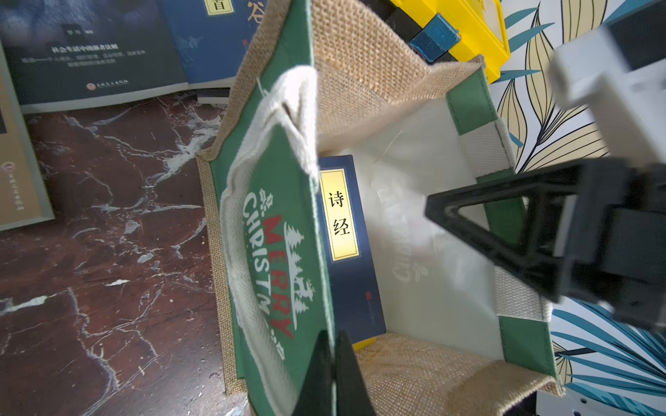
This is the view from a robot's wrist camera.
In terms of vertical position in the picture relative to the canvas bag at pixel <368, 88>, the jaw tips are further down.
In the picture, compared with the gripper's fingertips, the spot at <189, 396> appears lower.
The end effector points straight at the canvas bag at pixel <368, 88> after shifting 2.3 centimetres right and 8.4 centimetres up.
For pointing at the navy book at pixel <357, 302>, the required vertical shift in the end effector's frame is down.
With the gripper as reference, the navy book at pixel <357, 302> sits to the right.
